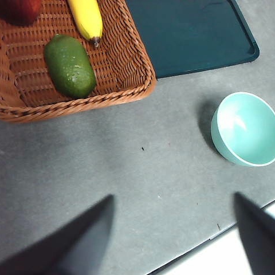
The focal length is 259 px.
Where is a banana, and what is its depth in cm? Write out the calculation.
Location: (85, 17)
Edge pixels: (76, 25), (100, 16)
Span in the image = sqrt((100 - 76)**2 + (25 - 16)**2) = 26 px
Real span ~ 3.6 cm
Distance = focal length * real span / span in the image = 259 * 3.6 / 26 = 35.9 cm
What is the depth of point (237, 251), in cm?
38.0
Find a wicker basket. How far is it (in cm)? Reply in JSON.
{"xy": [74, 106], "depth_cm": 29.5}
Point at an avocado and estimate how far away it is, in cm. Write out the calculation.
Location: (69, 66)
Edge pixels: (49, 73), (88, 59)
Span in the image = sqrt((88 - 49)**2 + (73 - 59)**2) = 41 px
Real span ~ 4.8 cm
Distance = focal length * real span / span in the image = 259 * 4.8 / 41 = 30.3 cm
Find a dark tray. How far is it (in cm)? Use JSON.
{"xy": [188, 34], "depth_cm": 47.7}
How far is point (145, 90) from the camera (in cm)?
33.3
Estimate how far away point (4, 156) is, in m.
0.304
